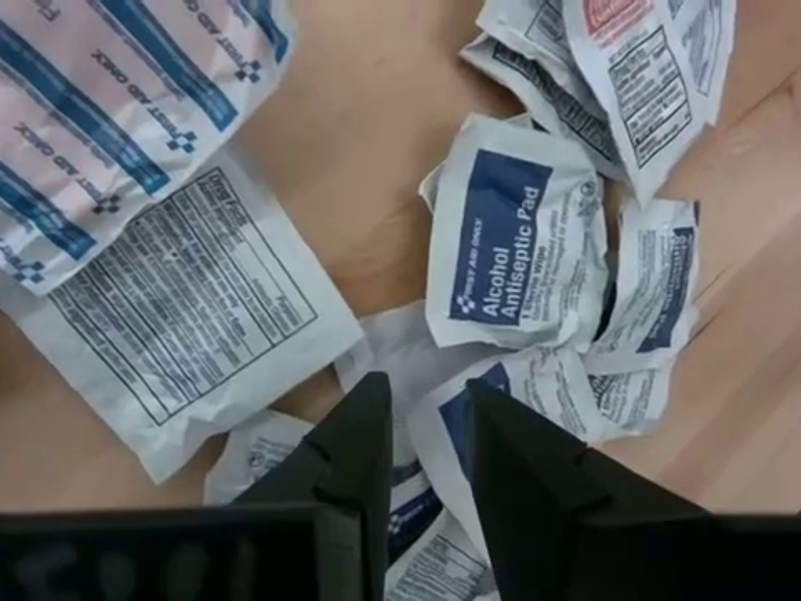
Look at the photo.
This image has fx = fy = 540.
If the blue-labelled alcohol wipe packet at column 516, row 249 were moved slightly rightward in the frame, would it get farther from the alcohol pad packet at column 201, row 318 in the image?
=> yes
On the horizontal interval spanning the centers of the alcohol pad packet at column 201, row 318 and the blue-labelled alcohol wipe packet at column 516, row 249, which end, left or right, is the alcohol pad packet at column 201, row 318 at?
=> left
